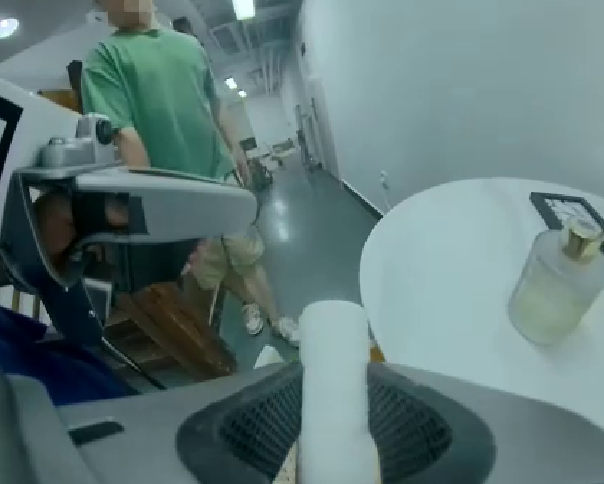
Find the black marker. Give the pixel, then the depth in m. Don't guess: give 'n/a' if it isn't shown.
n/a

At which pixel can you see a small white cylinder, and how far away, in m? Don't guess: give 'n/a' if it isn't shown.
(334, 388), 0.086m

